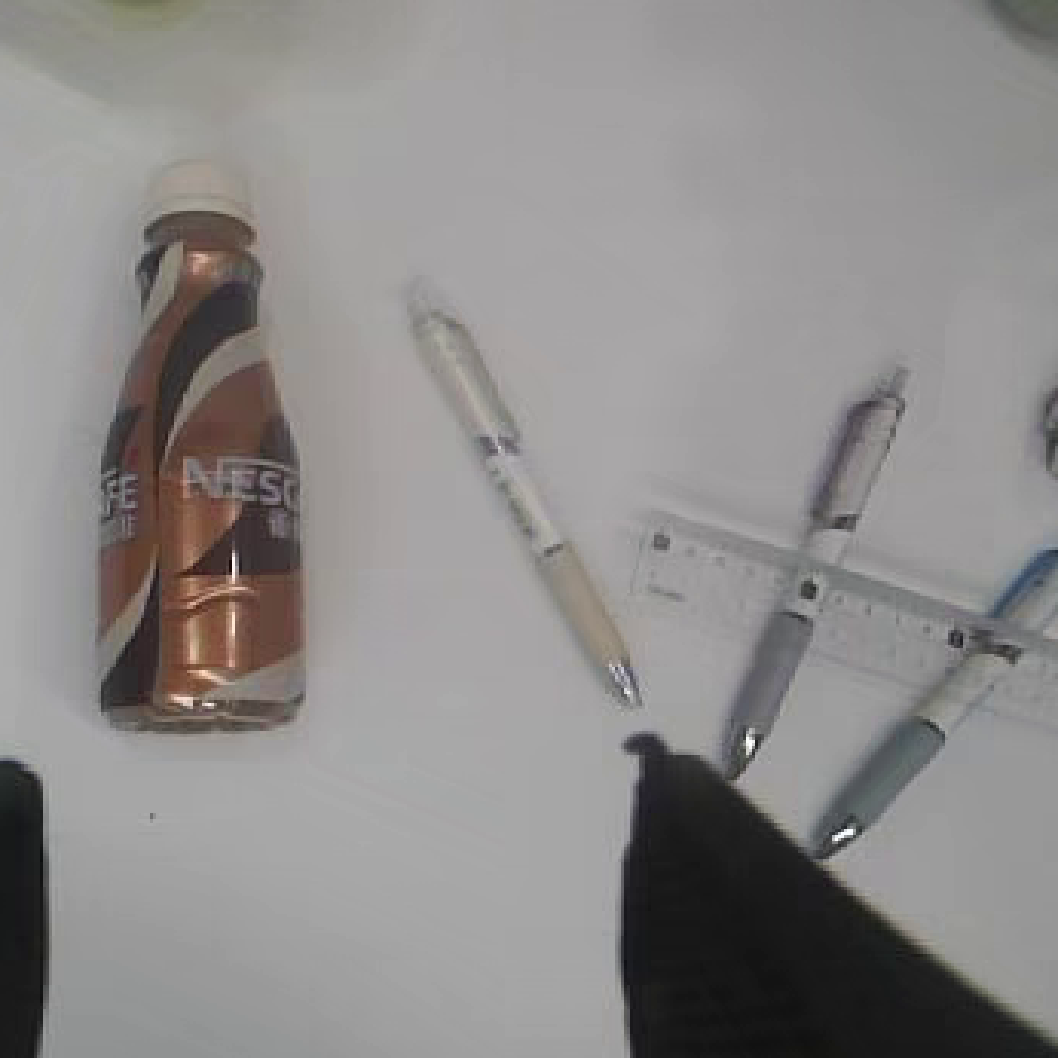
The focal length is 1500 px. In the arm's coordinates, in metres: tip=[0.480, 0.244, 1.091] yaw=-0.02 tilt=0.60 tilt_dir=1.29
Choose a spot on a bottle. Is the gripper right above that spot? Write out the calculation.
Bottle: at (203, 481)
Where the gripper would land: (130, 814)
Error right in the picture ≈ 0.013 m
Error up in the picture ≈ 0.088 m
Picture right, in the arm's axes = (cos(yaw), sin(yaw)) = (cos(-0.02), sin(-0.02)) = (1.000, -0.020)
Picture up, in the arm's axes = (-sin(yaw), cos(yaw)) = (0.020, 1.000)
Move = error right * picture right + error up * picture up = 0.013 * (1.000, -0.020) + 0.088 * (0.020, 1.000) = (0.015, 0.088) m
Goal = tip + move = (0.480, 0.244) + (0.015, 0.088) = (0.495, 0.332) m
Length of the move = sqrt(0.015^2 + 0.088^2) = 0.089 m
Lined up (within 0.02 m)? 0.089 >= 0.02, so no
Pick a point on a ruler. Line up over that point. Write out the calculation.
Ruler: at (707, 579)
Where the gripper would land: (130, 814)
Error right in the picture ≈ 0.180 m
Error up in the picture ≈ 0.074 m
Picture right, in the arm's axes = (cos(yaw), sin(yaw)) = (cos(-0.02), sin(-0.02)) = (1.000, -0.020)
Picture up, in the arm's axes = (-sin(yaw), cos(yaw)) = (0.020, 1.000)
Move = error right * picture right + error up * picture up = 0.180 * (1.000, -0.020) + 0.074 * (0.020, 1.000) = (0.181, 0.070) m
Goal = tip + move = (0.480, 0.244) + (0.181, 0.070) = (0.661, 0.314) m
Length of the move = sqrt(0.181^2 + 0.070^2) = 0.194 m
Lined up before the move (within 0.02 m)? 0.194 >= 0.02, so no
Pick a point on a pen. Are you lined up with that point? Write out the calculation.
Pen: at (447, 350)
Where the gripper would land: (130, 814)
Error right in the picture ≈ 0.094 m
Error up in the picture ≈ 0.143 m
Picture right, in the arm's axes = (cos(yaw), sin(yaw)) = (cos(-0.02), sin(-0.02)) = (1.000, -0.020)
Picture up, in the arm's axes = (-sin(yaw), cos(yaw)) = (0.020, 1.000)
Move = error right * picture right + error up * picture up = 0.094 * (1.000, -0.020) + 0.143 * (0.020, 1.000) = (0.097, 0.141) m
Goal = tip + move = (0.480, 0.244) + (0.097, 0.141) = (0.577, 0.385) m
Length of the move = sqrt(0.097^2 + 0.141^2) = 0.171 m
Lined up (within 0.02 m)? 0.171 >= 0.02, so no
